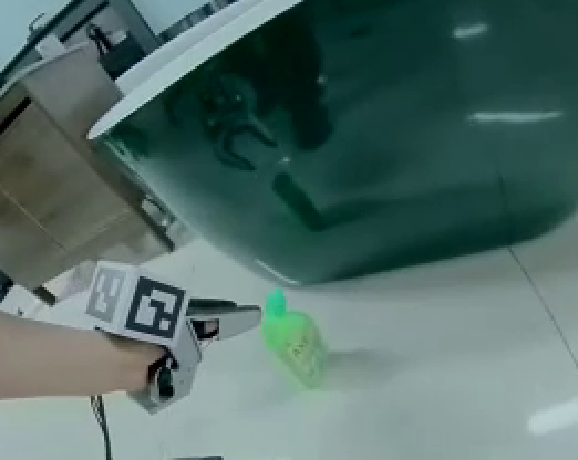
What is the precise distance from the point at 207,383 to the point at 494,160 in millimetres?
682

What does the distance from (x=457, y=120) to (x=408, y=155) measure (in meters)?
0.079

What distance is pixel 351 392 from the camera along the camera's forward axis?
0.537 metres

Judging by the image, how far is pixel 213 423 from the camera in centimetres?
58.3

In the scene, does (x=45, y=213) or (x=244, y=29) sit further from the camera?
(x=45, y=213)

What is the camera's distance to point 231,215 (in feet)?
1.901

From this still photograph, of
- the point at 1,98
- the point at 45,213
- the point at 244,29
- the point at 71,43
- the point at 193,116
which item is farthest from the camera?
the point at 71,43

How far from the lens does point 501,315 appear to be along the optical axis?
1.762 ft

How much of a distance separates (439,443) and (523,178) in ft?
1.393

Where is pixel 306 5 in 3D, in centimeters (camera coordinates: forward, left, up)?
(32.9, -2.2, 23.3)

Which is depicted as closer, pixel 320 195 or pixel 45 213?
pixel 320 195

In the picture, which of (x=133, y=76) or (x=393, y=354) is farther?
(x=133, y=76)

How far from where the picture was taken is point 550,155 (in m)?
0.446

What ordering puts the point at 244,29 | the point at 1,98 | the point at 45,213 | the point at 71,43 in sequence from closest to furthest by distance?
the point at 244,29, the point at 1,98, the point at 45,213, the point at 71,43

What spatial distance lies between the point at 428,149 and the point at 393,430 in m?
0.422

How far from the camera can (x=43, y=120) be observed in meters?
0.797

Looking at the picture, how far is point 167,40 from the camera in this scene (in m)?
1.532

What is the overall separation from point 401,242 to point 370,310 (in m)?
0.149

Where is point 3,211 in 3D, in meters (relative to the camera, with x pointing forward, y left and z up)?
(0.954, 0.995, 0.113)

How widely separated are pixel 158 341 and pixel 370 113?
1.195 feet

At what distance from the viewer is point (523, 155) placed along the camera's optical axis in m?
0.450

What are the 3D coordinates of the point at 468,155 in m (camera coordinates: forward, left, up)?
(0.459, -0.252, 0.111)

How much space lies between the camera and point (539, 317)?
50.5 centimetres
